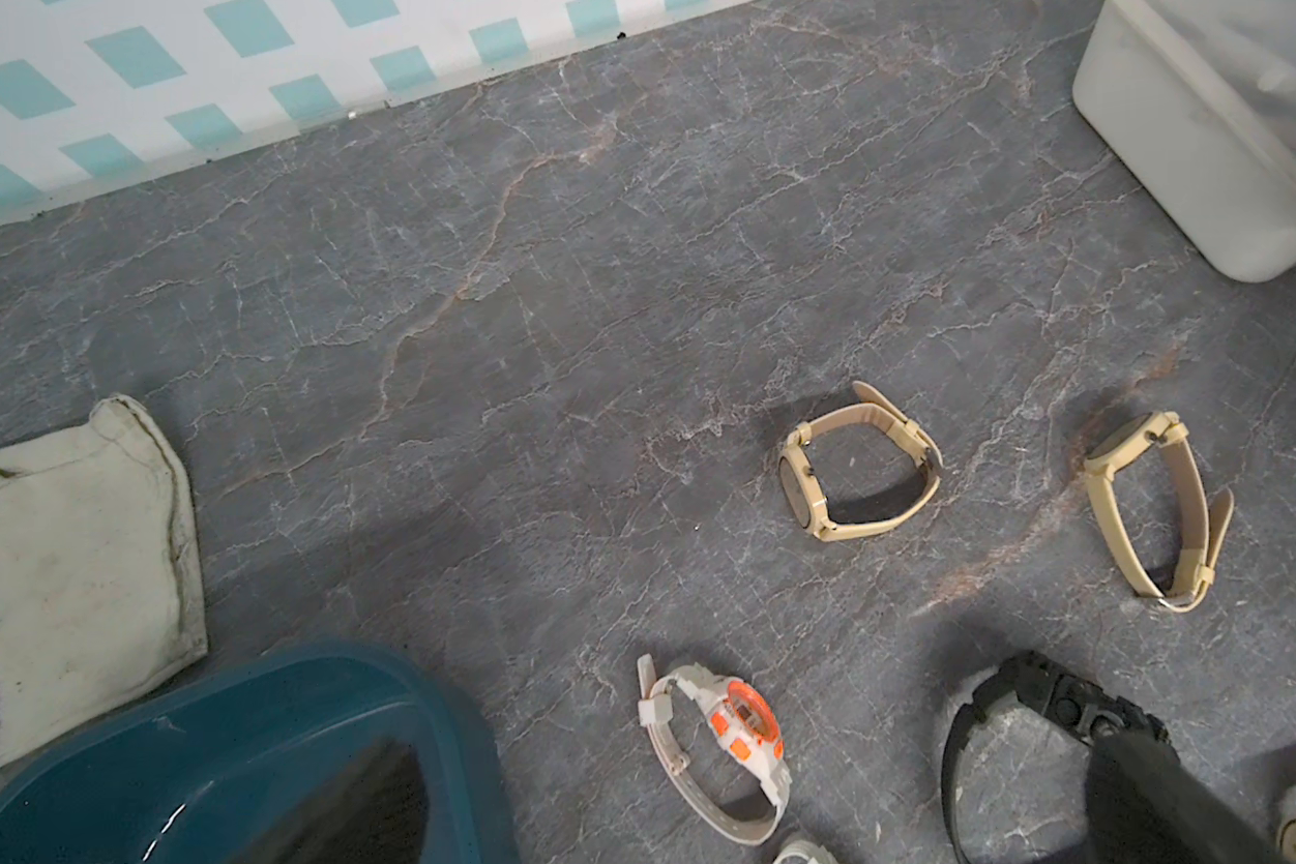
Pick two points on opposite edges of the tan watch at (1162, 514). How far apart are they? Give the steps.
Real size ~ 4.7 cm
Edges: (1109, 551), (1203, 487)
Size in the image = sqrt((1203 - 1109)**2 + (551 - 487)**2) = 114 px
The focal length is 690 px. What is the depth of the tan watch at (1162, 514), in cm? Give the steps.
Depth = focal length * real size / size in the image = 690 * 4.7 / 114 = 28.4 cm
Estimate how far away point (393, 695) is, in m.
0.28
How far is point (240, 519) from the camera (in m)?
0.31
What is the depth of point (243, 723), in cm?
25.2
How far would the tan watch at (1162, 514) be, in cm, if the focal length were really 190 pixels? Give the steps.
Depth = focal length * real size / size in the image = 190 * 4.7 / 114 = 7.8 cm
